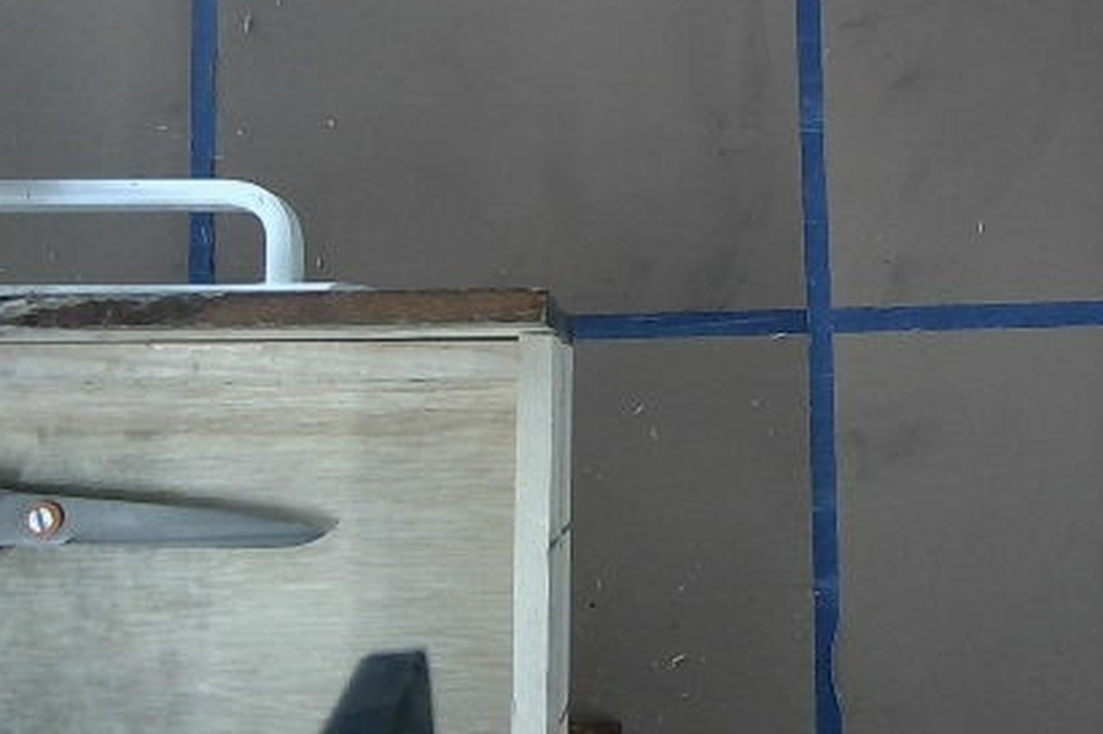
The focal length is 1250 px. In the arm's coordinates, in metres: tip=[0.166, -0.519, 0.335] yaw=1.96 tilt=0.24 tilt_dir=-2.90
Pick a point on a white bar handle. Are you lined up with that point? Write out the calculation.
White bar handle: pixel (39, 192)
Spot straight below the gripper: (723, 480)
Gap right in the image ≈ -0.194 m
Gap up in the image ≈ 0.096 m
Image right, in the arm's axes = (cos(yaw), sin(yaw)) = (cos(1.96), sin(1.96)) = (-0.379, 0.925)
Image up, in the arm's axes = (-sin(yaw), cos(yaw)) = (-0.925, -0.379)
Move = gap right × image right + gap up × image up = -0.194 × (-0.379, 0.925) + 0.096 × (-0.925, -0.379) = (-0.015, -0.216) m
New position = tip + move = (0.166, -0.519) + (-0.015, -0.216) = (0.151, -0.735) m
Length of the move = √((-0.015)² + (-0.216)²) = 0.217 m
Lined up (within 0.02 m)? 0.217 ≥ 0.02, so no
